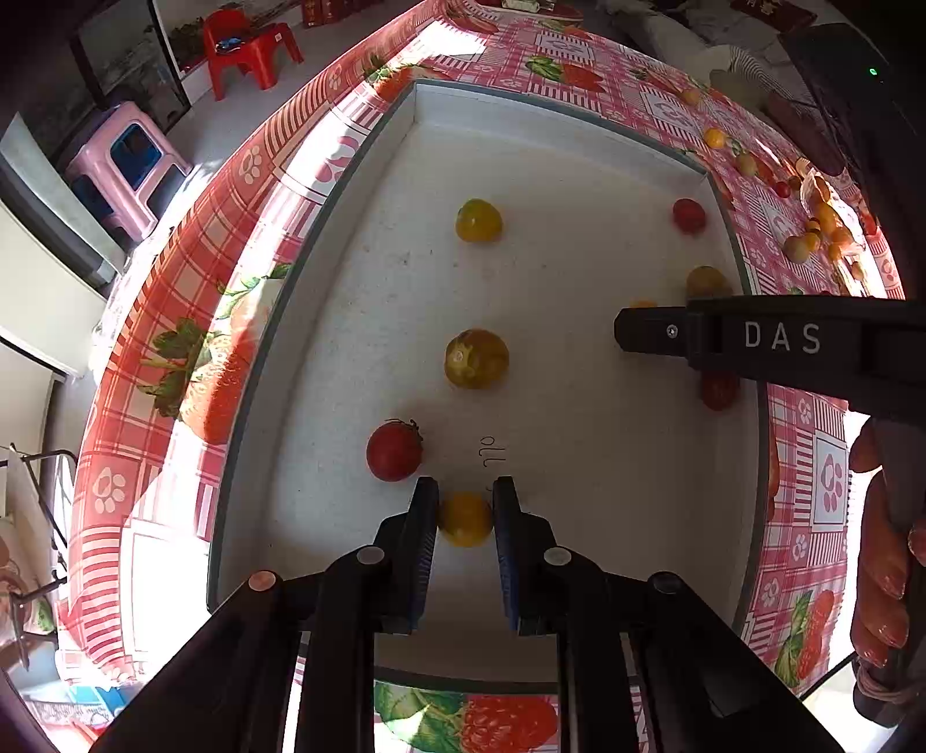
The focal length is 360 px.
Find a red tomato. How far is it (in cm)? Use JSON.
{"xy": [393, 448], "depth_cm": 11.8}
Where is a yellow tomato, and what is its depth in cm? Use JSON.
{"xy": [477, 218], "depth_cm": 14.6}
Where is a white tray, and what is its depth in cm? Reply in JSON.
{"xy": [644, 479], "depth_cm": 14.0}
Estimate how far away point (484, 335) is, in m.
0.13
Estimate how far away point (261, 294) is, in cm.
13.8
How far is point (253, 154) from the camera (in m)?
0.12
